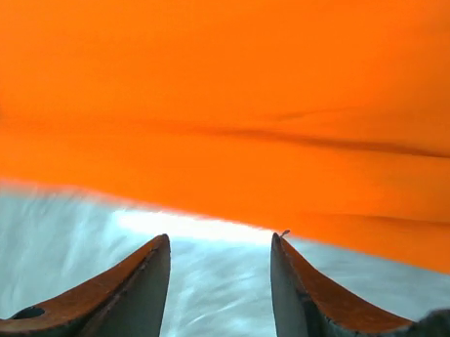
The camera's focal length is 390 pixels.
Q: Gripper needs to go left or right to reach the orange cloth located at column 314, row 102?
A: right
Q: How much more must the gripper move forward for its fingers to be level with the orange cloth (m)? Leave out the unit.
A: 0.109
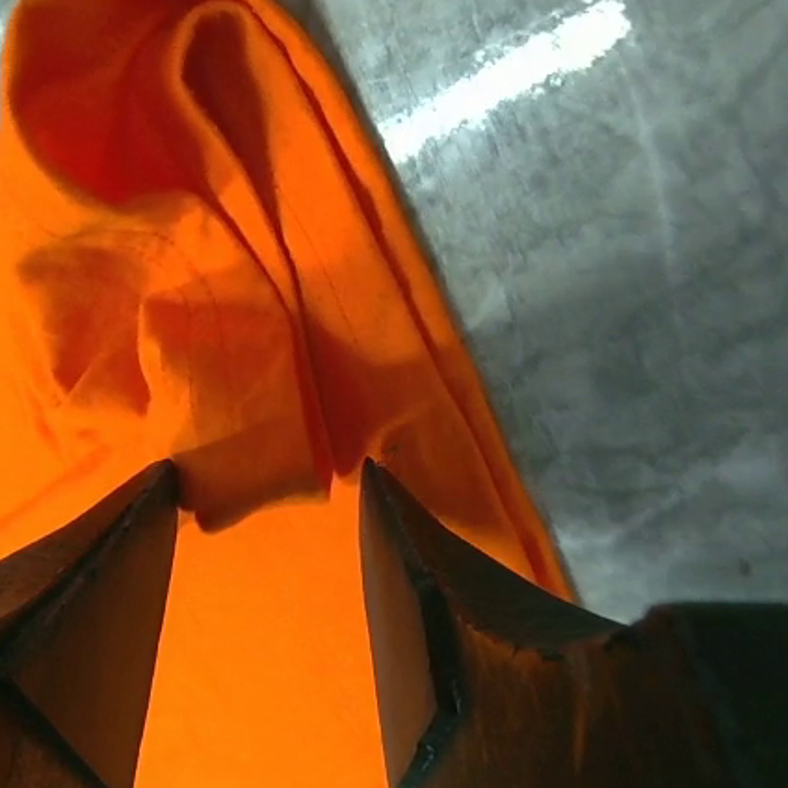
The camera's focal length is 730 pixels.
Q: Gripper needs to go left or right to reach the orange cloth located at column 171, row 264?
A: left
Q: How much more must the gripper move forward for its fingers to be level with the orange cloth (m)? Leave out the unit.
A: 0.035
